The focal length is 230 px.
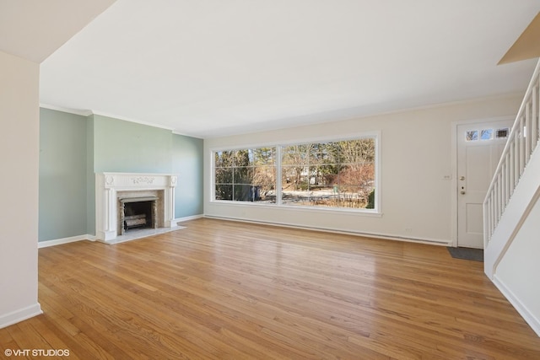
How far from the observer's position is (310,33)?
6.77ft

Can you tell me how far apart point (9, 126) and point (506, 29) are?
422 centimetres

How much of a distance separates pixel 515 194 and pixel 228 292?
2992mm

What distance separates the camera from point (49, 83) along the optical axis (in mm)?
3139

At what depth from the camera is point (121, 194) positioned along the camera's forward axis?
15.8 ft

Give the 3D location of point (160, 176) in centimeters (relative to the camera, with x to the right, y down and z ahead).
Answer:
(-256, -8, 539)

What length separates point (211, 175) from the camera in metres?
7.07

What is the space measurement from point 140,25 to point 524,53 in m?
3.86

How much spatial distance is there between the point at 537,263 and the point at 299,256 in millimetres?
2420

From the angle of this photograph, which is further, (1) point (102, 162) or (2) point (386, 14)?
(1) point (102, 162)

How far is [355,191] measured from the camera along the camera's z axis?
500 cm

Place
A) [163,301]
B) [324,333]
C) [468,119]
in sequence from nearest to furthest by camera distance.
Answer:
[324,333]
[163,301]
[468,119]

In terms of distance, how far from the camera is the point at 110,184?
14.5 ft

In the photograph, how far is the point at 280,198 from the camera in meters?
5.95

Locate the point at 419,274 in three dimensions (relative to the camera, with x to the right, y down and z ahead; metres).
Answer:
(1.84, 1.16, 2.83)

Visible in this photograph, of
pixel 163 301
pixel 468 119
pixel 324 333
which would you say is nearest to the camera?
pixel 324 333

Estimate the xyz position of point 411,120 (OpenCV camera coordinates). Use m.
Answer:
(2.64, -1.12, 4.30)

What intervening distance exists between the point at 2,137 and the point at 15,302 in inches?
51.9

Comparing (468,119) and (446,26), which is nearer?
(446,26)

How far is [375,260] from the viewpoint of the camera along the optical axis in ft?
10.9

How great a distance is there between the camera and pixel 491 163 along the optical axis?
3.74 metres

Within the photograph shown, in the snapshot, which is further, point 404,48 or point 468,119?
point 468,119

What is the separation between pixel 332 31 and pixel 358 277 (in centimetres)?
263
